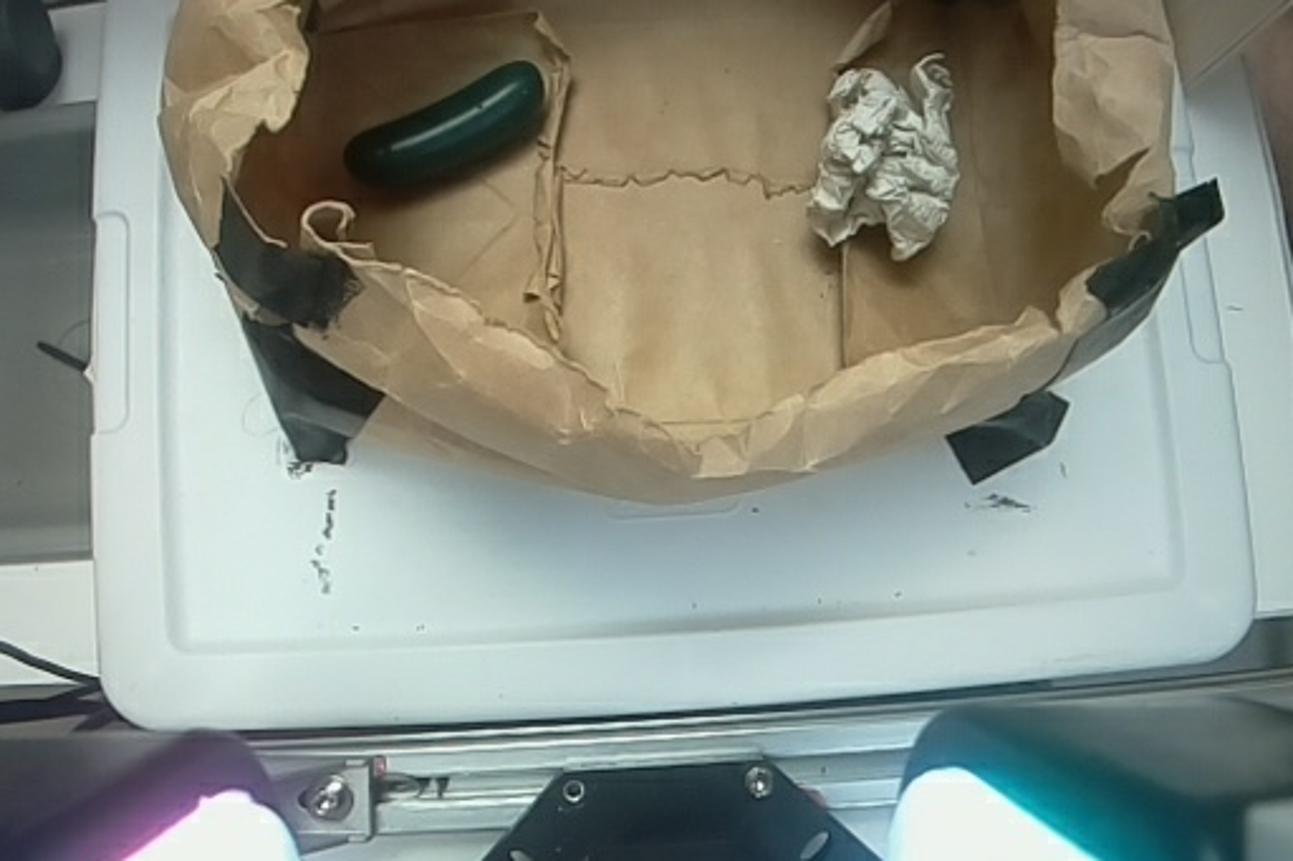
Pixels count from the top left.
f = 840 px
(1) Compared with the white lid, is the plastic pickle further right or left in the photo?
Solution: left
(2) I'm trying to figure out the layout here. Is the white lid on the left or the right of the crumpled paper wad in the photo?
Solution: left
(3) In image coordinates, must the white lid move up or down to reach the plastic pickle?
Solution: up
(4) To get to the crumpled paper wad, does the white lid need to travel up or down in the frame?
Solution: up
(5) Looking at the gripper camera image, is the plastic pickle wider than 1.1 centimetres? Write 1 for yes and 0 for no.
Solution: 1
